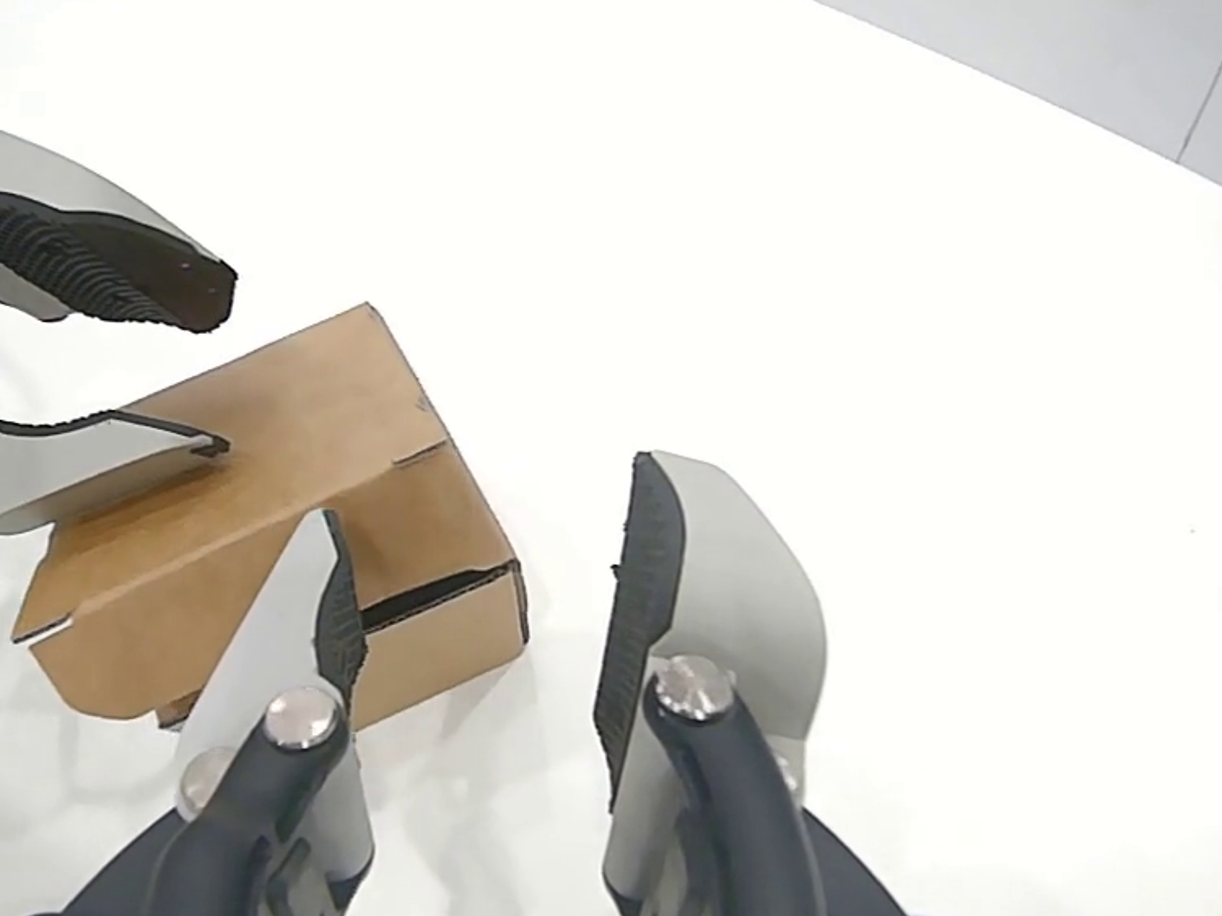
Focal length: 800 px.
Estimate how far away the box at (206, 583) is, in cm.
15.2
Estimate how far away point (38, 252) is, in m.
0.148
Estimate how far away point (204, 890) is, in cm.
6.8
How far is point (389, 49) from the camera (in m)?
0.352
